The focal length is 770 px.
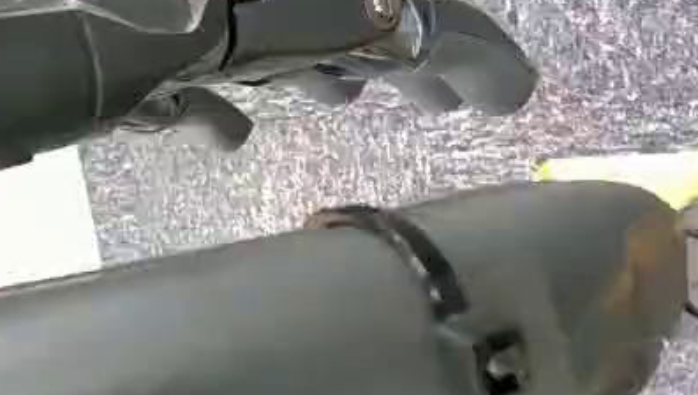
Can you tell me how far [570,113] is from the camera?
0.533 m

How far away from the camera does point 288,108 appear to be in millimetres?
683

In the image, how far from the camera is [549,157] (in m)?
0.546

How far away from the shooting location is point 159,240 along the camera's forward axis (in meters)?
0.820

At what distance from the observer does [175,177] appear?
0.787 m

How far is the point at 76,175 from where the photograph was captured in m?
0.904

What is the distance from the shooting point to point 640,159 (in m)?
0.508
